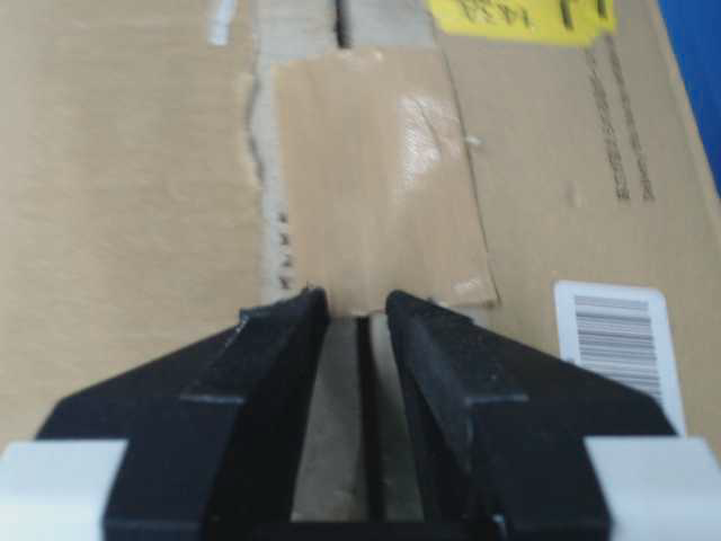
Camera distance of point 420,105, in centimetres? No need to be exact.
20 cm
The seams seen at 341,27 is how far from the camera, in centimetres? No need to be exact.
21 cm
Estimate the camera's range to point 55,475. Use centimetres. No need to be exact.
8 cm
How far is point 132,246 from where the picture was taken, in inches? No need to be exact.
7 in
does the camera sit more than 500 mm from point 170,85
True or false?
false
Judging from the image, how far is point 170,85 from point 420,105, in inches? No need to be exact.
3 in
